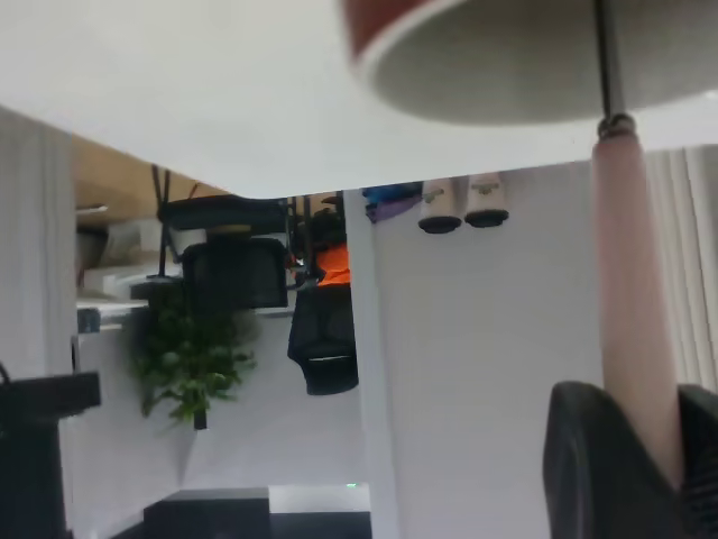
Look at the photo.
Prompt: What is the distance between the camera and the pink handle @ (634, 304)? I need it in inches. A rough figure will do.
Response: The depth is 4 in.

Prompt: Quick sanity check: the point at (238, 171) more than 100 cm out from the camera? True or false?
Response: false

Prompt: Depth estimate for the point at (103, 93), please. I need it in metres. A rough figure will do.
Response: I'd say 0.39 m.

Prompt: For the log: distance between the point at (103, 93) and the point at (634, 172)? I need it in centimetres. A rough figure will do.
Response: 35 cm

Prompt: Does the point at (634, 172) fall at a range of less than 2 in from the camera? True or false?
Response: false

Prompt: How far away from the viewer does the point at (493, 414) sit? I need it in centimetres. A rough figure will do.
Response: That's 172 cm.

